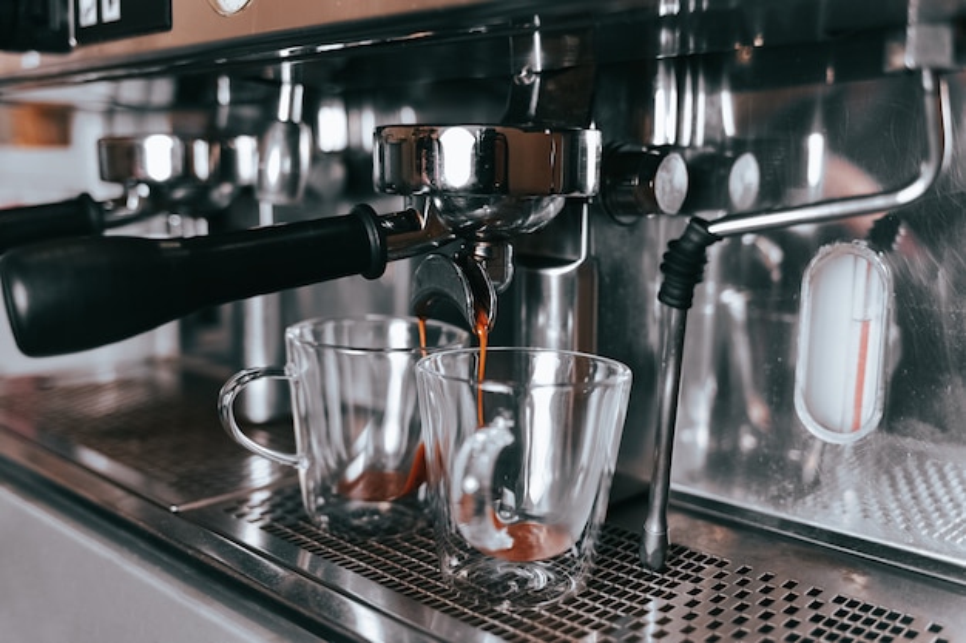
1. Tell me the distance between the camera and the steam wand. Measure in inches.
20
2. does the camera sit more than 50 inches from the cup handle at pixel (480, 488)
Return a boolean.
false
3. In three-dimensional space, how far apart are the metal pipe at pixel (664, 441) and the glass espresso cup at pixel (519, 466) (inches)?
2
4. depth from camera for the metal pipe at pixel (664, 441)
Measure in inches.
20
